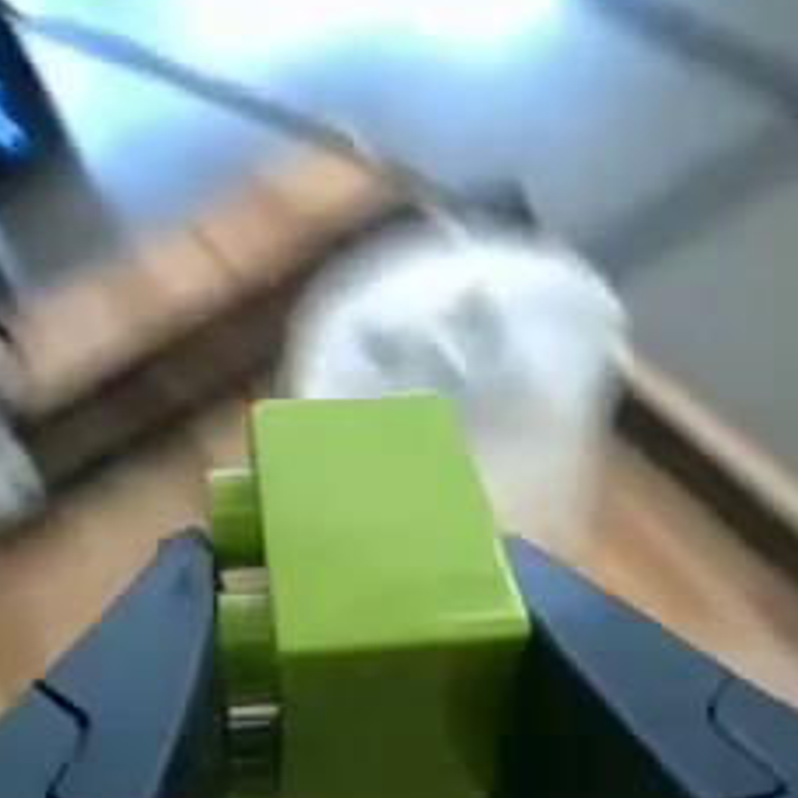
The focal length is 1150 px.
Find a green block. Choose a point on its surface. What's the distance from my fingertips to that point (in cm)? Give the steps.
Where the fingertips would meet: pixel (373, 608), depth ≈ 10.9 cm
Green block: pixel (397, 603), depth ≈ 8.8 cm
Forward = object depth − fingertip depth = 8.8 − 10.9 = -2.1 cm
Right of the fingertips ≈ 0.0 cm
Down from the fingertips ≈ -0.4 cm
Distance = √(forward² + right² + down²) = √((-2.1)² + 0.0² + (-0.4)²) = 2.1 cm
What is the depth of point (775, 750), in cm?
6.5
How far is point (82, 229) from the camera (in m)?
2.254
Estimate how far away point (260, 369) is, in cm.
73.5
